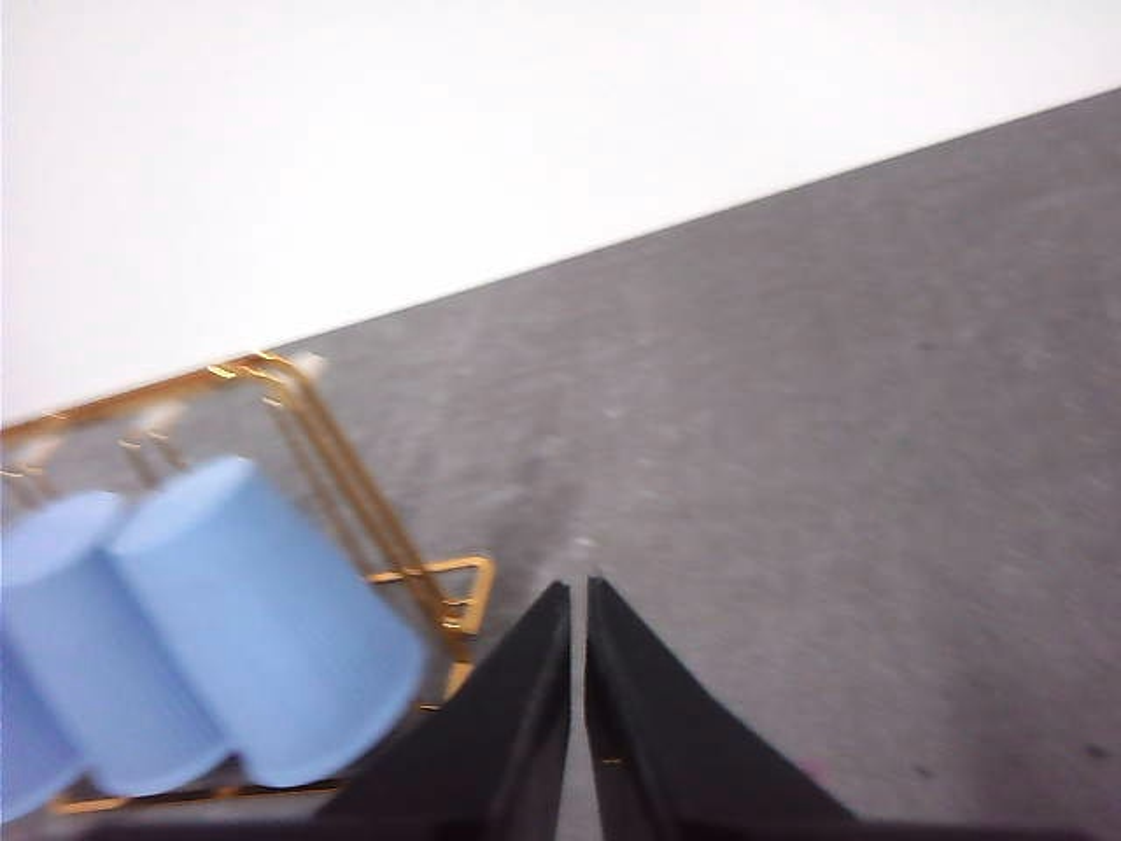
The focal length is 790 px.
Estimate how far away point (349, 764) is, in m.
0.327
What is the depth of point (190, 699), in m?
0.322
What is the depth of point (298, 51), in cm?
66.1
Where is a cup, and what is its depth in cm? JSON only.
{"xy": [305, 666], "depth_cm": 29.2}
